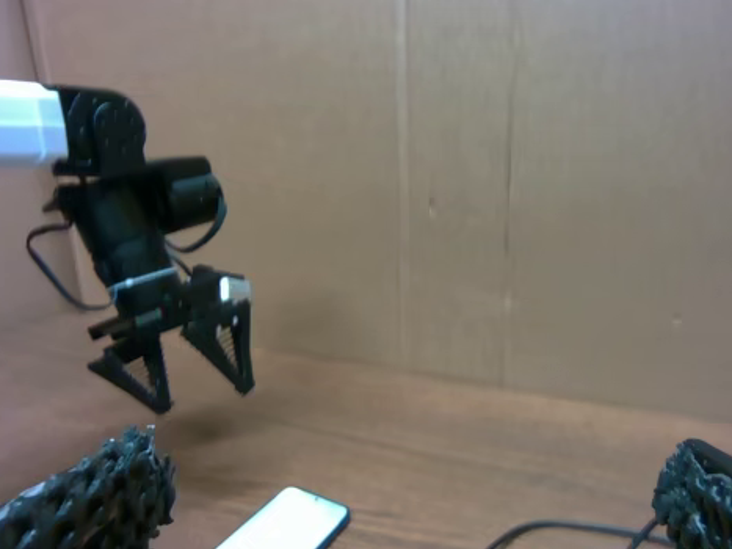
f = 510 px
fingertip plane to the phone: 22.2 centimeters
vertical gripper jog to the phone in wrist frame: 30.1 centimeters down
